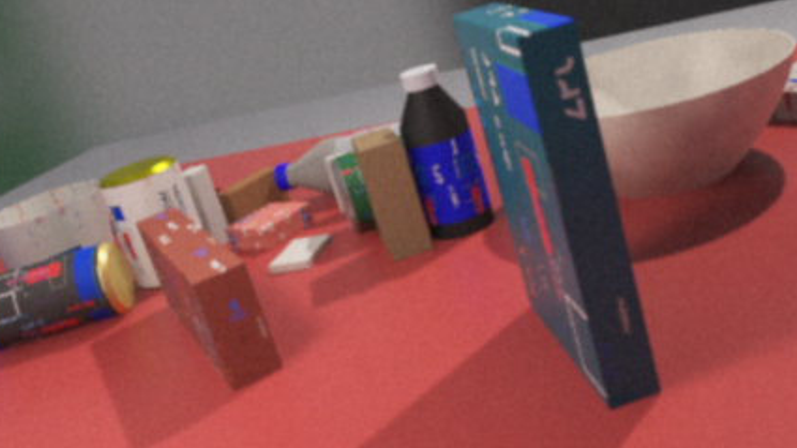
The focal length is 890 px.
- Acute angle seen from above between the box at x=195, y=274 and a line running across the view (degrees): 64°
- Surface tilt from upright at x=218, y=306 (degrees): 0°
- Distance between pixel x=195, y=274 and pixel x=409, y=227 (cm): 19.9 cm
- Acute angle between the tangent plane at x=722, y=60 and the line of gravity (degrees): 26°
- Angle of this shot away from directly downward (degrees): 71°
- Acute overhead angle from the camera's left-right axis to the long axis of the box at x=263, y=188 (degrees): 52°
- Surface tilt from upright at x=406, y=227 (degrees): 0°
